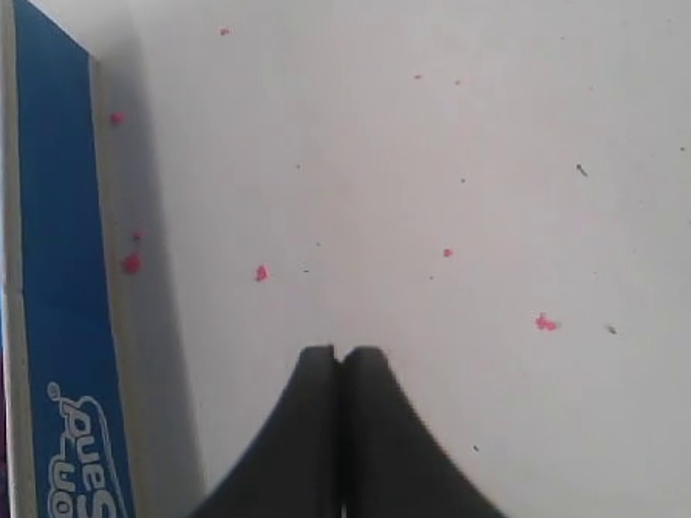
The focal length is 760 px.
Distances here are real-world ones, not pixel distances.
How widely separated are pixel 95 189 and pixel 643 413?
31.2 cm

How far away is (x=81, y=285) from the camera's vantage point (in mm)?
397

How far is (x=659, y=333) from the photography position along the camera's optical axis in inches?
12.92

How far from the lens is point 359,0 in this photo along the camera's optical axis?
0.44 metres

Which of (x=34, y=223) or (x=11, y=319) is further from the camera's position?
(x=34, y=223)

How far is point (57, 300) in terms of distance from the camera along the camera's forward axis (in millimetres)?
372

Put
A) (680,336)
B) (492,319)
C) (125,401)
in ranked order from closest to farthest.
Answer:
(680,336)
(492,319)
(125,401)

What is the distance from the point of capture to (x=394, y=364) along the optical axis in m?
0.36

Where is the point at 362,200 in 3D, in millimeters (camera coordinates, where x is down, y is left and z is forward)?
(-31, -9, 395)

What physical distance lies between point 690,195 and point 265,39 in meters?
0.25

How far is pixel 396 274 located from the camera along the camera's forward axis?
37.6cm

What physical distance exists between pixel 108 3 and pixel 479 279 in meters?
0.33

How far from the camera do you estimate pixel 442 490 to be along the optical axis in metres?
0.08

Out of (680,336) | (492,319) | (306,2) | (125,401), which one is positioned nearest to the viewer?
(680,336)

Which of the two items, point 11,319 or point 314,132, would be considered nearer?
point 11,319

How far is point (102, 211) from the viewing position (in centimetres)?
44.2

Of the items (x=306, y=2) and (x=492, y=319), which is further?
(x=306, y=2)

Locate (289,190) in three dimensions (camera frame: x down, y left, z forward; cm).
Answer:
(-3.7, 3.0, 41.2)

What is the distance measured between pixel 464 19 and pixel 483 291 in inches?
6.10

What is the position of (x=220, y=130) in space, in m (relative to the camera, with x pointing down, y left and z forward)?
(-0.075, 0.074, 0.442)

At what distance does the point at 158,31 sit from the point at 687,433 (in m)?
0.38

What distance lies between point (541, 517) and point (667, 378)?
0.08 meters

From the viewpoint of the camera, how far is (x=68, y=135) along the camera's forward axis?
0.43m
